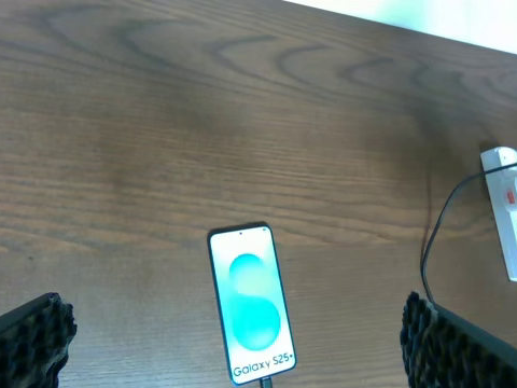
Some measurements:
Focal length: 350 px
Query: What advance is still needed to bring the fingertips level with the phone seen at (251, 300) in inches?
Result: Approx. 8.6 in.
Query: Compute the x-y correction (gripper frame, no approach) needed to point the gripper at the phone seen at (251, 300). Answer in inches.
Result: Move the gripper 0.5 in to the right and 7.7 in down.
